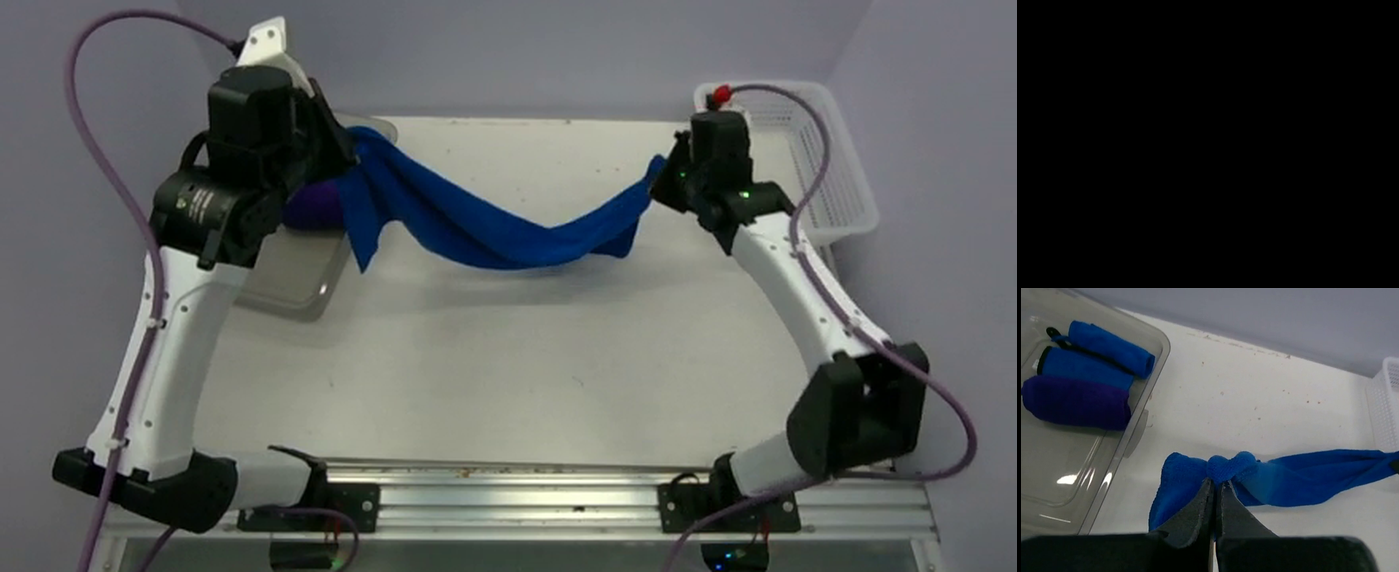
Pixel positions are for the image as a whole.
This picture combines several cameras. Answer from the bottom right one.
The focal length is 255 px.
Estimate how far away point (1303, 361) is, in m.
0.717
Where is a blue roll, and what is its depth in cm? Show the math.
Pixel: (1112, 345)
Opposite edges: (1106, 357), (1116, 335)
Size in pixels = sqrt((1116 - 1106)**2 + (357 - 335)**2) = 24 px
Real size ~ 4.9 cm
Distance = focal length * real size / size in pixels = 255 * 4.9 / 24 = 52.1 cm
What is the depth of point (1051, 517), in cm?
42.4
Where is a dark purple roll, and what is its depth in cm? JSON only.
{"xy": [1076, 404], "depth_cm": 41.3}
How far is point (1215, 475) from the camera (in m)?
0.141
